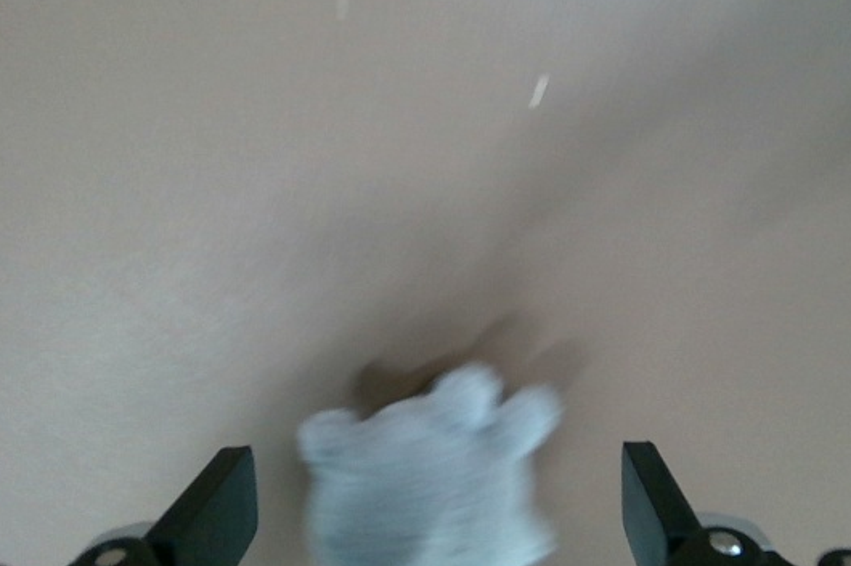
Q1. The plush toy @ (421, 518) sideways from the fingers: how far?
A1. Left by 11 mm

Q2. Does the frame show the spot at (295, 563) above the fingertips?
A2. No

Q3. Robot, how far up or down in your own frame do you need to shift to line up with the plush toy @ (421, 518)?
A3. Down by 56 mm

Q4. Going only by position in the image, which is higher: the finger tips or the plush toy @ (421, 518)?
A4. The finger tips

